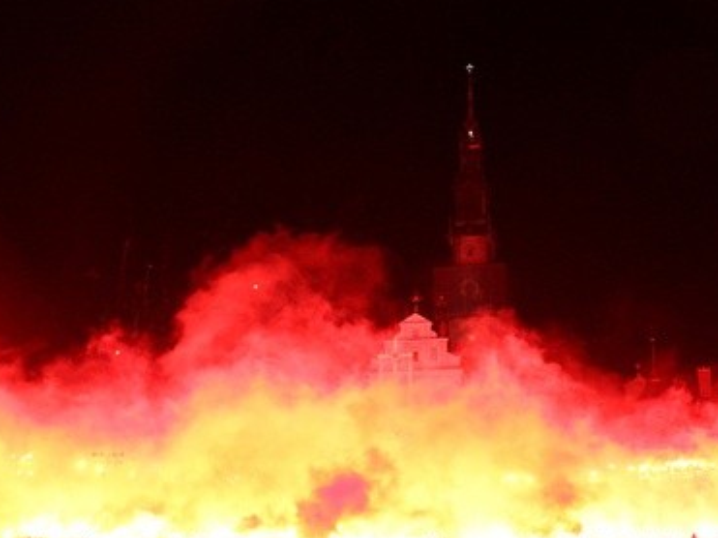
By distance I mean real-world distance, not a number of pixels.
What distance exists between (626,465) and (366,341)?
69.4 ft

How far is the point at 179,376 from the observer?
1705 inches

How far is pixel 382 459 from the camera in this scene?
33.2 m

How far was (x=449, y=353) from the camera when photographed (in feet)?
221

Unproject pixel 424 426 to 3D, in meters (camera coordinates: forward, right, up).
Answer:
(36.85, 2.58, -6.15)

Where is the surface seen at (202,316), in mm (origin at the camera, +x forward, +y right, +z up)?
(44743, -7131, -2199)

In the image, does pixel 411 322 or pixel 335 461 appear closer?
pixel 335 461

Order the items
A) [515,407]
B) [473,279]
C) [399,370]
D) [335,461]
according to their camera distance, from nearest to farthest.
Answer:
[335,461] → [515,407] → [399,370] → [473,279]

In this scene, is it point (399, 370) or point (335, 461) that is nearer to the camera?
point (335, 461)

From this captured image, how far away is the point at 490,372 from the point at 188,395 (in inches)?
627

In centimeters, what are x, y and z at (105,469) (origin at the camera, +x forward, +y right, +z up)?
(4252, -1085, -867)

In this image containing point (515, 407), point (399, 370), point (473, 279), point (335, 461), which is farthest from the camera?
point (473, 279)

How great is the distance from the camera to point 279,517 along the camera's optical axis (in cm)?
3121

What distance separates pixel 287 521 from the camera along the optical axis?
102ft

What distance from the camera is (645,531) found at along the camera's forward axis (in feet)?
134

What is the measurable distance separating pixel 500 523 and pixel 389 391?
7.21 meters

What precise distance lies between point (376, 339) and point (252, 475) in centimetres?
3525

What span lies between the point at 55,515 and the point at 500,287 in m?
44.0

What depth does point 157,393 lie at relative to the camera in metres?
51.2

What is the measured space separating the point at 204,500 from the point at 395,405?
839 centimetres

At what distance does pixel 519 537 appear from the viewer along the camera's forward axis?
35.8 m

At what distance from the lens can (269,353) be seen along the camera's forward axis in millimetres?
39446

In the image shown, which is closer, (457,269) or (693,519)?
(693,519)
